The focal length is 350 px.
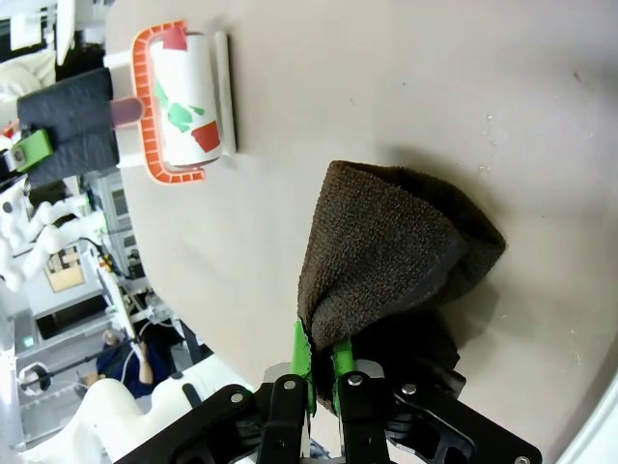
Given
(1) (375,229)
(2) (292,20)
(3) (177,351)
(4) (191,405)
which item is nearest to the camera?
(1) (375,229)

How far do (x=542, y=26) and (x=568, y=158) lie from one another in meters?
0.057

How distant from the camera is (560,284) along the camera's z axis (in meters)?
0.134

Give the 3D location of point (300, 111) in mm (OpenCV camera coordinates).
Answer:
(-6, -84, 226)

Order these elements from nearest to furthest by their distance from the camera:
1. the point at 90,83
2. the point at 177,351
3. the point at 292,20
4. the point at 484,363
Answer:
the point at 484,363, the point at 292,20, the point at 90,83, the point at 177,351

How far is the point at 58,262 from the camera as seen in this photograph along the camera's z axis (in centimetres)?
238.0

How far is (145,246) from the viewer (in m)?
0.655

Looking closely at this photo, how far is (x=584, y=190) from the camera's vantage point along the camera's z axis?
115 millimetres

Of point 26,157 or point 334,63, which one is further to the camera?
point 26,157

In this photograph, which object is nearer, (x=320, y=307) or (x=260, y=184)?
(x=320, y=307)

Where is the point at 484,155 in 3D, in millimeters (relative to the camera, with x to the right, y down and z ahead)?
(81, -38, 147)

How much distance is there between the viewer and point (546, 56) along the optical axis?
109mm

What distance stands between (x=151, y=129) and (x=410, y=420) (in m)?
0.272

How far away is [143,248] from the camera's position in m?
0.675

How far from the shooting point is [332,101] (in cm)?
20.3

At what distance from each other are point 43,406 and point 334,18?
4.780 metres

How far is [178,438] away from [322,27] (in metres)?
0.216

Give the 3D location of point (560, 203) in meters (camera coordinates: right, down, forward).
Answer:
(0.109, -0.015, 0.126)

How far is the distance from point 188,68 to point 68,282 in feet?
10.069

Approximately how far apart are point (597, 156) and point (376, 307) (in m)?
0.111

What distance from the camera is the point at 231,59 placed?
26.4cm

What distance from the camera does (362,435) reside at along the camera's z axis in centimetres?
7.9

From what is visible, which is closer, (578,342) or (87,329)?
(578,342)
